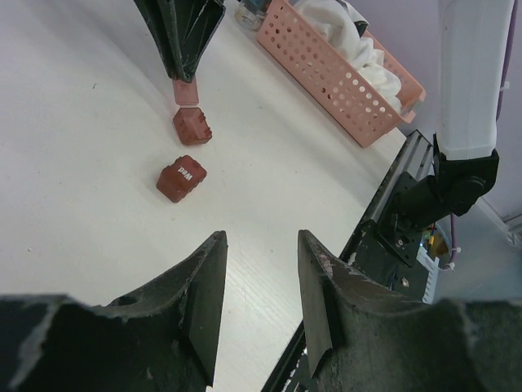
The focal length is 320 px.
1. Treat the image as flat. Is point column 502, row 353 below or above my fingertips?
Below.
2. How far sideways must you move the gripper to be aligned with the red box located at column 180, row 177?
7.1cm left.
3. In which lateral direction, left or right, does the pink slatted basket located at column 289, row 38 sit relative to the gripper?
Right.
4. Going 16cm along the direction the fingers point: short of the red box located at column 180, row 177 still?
No.
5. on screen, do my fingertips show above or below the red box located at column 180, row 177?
Below.
